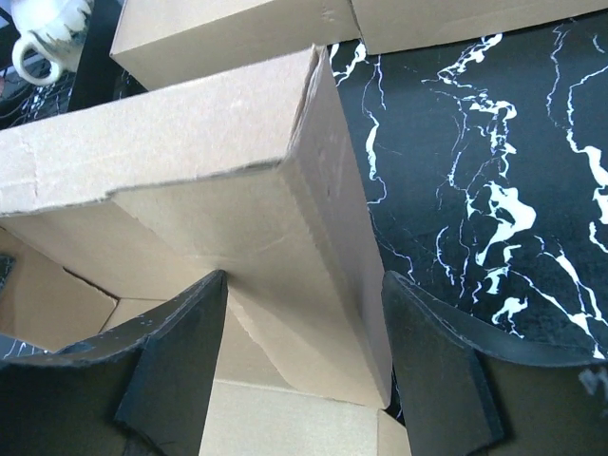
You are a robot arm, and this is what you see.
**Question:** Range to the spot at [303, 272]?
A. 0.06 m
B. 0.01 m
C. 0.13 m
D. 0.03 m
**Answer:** C.

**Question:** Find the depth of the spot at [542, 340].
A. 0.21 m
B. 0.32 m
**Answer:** A.

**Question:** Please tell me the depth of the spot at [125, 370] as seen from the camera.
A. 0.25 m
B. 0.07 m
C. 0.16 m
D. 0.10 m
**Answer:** B.

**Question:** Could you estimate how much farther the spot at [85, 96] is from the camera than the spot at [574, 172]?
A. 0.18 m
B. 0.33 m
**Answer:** A.

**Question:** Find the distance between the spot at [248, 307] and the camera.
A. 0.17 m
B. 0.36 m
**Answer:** A.

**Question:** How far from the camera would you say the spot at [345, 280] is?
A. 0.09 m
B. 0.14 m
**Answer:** B.

